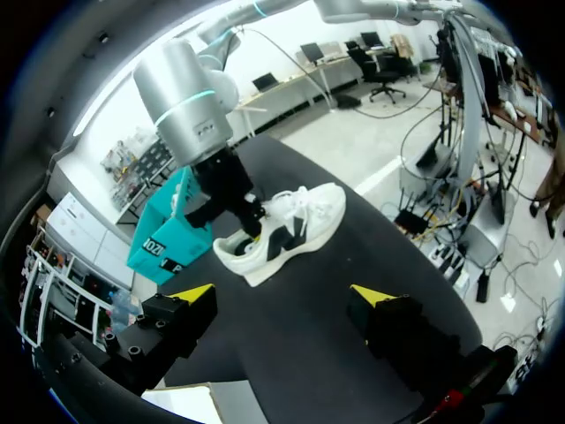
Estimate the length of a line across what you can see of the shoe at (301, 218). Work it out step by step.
True span ≈ 27.7 cm
Endpoints: (228, 268), (343, 191)
Apparent span = √((343 - 228)² + (268 - 191)²) = 138 px
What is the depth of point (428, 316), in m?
0.194
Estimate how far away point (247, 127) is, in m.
2.969
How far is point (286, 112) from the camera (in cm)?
309.8
